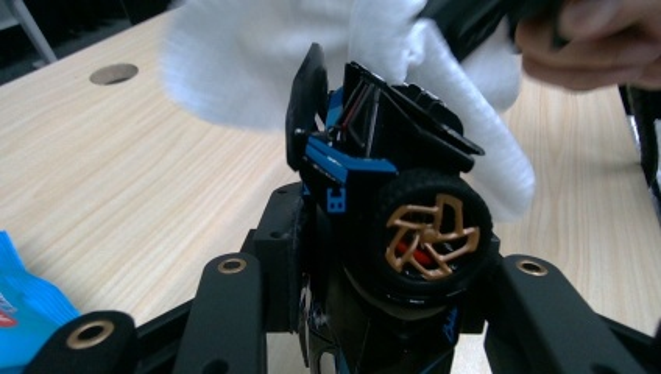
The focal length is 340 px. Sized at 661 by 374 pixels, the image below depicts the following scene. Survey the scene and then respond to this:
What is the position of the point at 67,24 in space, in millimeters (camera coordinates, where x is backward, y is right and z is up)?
(-2039, -1595, 992)

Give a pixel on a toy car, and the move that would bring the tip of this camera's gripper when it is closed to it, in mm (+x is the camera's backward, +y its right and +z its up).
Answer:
(390, 203), offset (49, 2, 4)

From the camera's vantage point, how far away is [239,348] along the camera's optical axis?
0.165 feet

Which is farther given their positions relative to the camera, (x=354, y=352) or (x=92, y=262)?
(x=92, y=262)

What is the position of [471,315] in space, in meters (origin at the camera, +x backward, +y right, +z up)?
(-0.078, 0.033, -0.030)

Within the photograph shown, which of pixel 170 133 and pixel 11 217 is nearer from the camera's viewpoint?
pixel 11 217

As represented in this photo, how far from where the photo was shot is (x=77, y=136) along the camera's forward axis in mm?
296

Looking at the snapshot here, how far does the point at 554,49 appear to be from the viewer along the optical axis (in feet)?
0.450

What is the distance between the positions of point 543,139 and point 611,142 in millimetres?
62

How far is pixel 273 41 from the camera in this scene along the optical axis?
3.98 inches

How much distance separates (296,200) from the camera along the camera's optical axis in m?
0.091

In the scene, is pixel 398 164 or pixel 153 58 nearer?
pixel 398 164

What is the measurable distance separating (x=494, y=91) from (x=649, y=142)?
0.249m

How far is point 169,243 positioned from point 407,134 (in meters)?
0.198

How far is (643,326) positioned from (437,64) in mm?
203

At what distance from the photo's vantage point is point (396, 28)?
0.091 m

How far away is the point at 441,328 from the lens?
75mm

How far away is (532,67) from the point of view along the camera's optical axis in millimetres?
167
